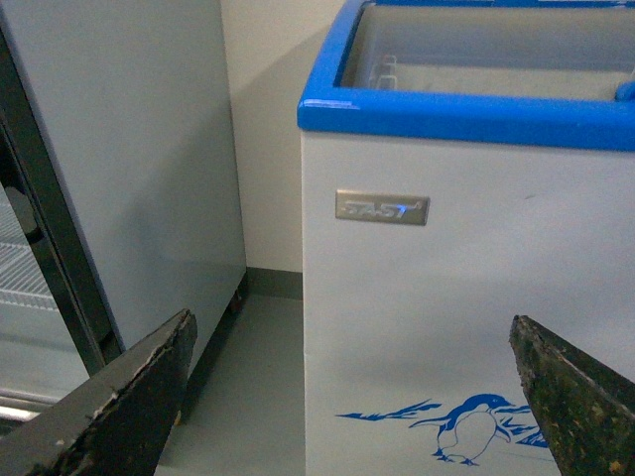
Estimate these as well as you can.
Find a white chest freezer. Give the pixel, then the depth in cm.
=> x=466, y=298, 35 cm
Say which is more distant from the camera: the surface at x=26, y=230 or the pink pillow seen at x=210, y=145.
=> pink pillow not found
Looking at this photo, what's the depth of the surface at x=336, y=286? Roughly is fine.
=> about 36 cm
